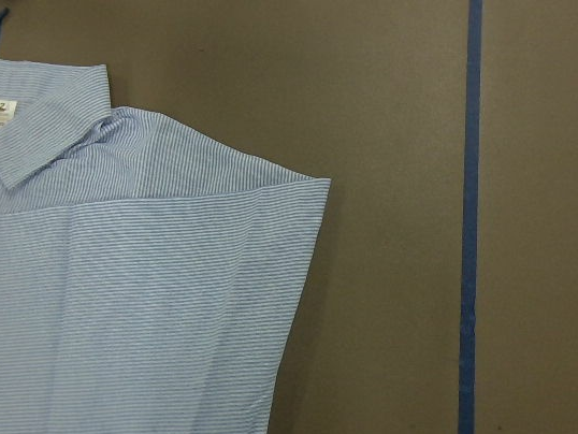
In this picture, how far from the camera is the point at x=523, y=205 (millimetres)?
=> 349
Is the point at x=175, y=290 out past 510 mm from the camera?
=> no
What is the depth value of the point at x=61, y=189 (millimetres)?
=> 388
Work out how far the point at x=328, y=323 is from the camera's viewpoint. Measure in millimetres.
=> 341
Next, the distance between the point at x=328, y=323 and the point at x=175, y=290. Measure in millimetres.
=> 111
How far off is the point at x=445, y=416 from whoever took this picture (millimetres)?
=> 319
Is the separation between the point at x=391, y=138 and the camera under 200 mm?
=> no
